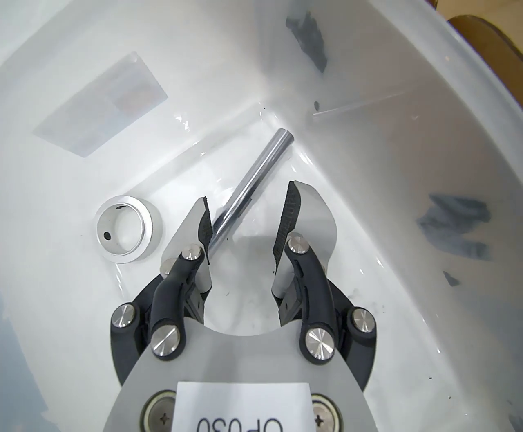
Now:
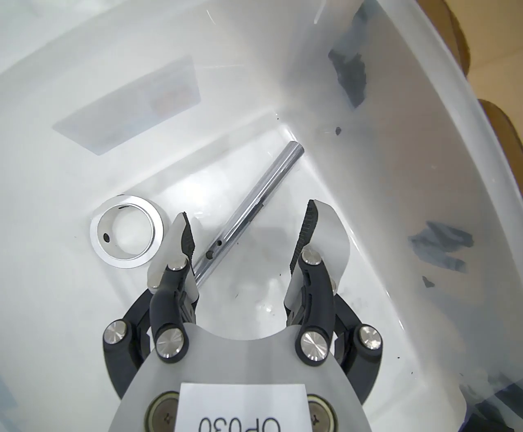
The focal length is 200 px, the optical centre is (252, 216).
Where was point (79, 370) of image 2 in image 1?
[85, 365]
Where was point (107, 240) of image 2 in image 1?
[108, 238]
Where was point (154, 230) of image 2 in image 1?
[143, 227]
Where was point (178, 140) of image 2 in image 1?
[169, 141]
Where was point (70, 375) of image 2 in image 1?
[77, 369]
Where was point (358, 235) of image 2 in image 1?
[365, 226]
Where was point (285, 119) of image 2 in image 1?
[272, 108]
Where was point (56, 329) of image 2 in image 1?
[66, 323]
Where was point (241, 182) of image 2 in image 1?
[230, 176]
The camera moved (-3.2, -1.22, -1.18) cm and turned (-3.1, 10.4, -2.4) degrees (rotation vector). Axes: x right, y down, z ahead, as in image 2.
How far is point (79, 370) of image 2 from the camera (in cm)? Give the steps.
In image 1: (85, 365)
Lens distortion: too large to triangulate
Estimated depth ≈ 14.1 cm
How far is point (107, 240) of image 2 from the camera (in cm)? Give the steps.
In image 1: (108, 238)
Lens distortion: small
With the camera's turn undone = (108, 238) rotated by (3.1, -10.4, 2.4) degrees = (44, 222)
Parallax in x = 44 - 107 = -63 px
Pixels from centre = 44 - 252 = -208 px
Depth = (focal length × move right - pixels from centre × move ahead) / parallax = (200 × (-3.2) - (-208) × (-1.18)) / (-63) = (-640 - 245.44) / (-63) = -885.44 / (-63) = 14.1 cm
